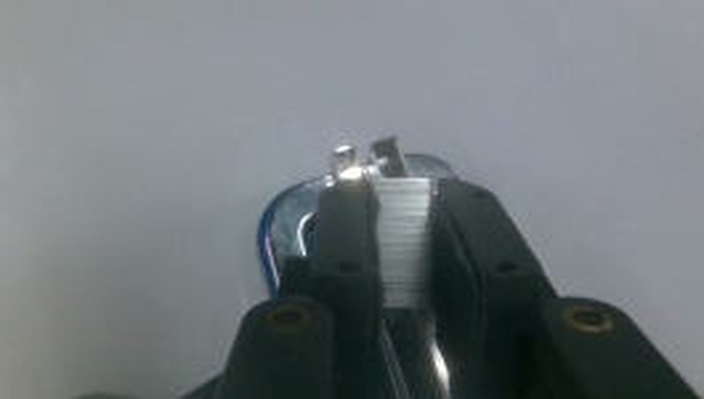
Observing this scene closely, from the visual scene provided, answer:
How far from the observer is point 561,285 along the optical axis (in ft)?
0.51

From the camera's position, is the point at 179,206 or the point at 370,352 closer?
the point at 370,352

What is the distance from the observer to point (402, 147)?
0.548ft

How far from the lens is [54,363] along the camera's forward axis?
146 mm

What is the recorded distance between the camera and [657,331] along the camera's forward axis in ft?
0.50

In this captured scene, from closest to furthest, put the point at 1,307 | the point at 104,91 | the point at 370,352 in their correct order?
the point at 370,352
the point at 1,307
the point at 104,91

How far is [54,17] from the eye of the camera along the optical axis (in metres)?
0.18

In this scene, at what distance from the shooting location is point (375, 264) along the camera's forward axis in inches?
3.16

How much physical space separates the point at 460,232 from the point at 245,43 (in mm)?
116

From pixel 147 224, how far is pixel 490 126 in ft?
0.33

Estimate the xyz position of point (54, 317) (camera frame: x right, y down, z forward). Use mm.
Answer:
(-77, 31, 149)

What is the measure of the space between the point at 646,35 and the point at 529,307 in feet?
0.47

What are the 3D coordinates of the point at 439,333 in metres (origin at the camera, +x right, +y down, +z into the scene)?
(0.014, 0.022, 0.093)

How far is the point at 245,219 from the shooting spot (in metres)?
0.16

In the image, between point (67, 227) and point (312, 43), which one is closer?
point (67, 227)

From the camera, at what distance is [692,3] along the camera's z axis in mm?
185

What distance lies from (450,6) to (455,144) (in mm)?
48

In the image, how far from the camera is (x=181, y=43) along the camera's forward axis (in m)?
0.18

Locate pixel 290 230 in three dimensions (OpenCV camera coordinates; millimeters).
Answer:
(-14, 7, 134)

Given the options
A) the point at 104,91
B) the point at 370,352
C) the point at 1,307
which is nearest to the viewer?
the point at 370,352

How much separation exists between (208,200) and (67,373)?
56 mm

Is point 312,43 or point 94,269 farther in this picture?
point 312,43

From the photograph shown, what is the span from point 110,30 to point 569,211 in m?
0.15
